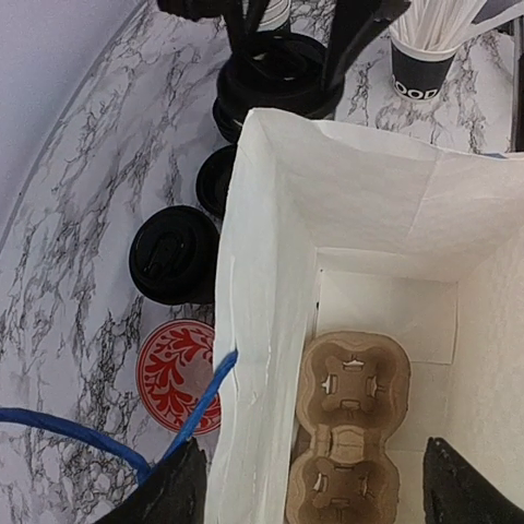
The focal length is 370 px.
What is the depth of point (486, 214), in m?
0.20
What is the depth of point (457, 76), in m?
0.44
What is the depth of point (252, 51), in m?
0.22
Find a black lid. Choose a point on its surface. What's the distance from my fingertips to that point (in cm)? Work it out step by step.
Where the fingertips would meet: pixel (313, 461), depth ≈ 9.3 cm
Black lid: pixel (174, 251), depth ≈ 29.5 cm
Ahead = object depth - fingertip depth = 29.5 - 9.3 = 20.2 cm
Right of the fingertips ≈ -11.5 cm
Down from the fingertips ≈ -6.8 cm
Total distance = √(ahead² + right² + down²) = √(20.2² + (-11.5)² + (-6.8)²) = 24.2 cm
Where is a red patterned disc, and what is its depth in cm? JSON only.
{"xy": [174, 370], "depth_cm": 37.4}
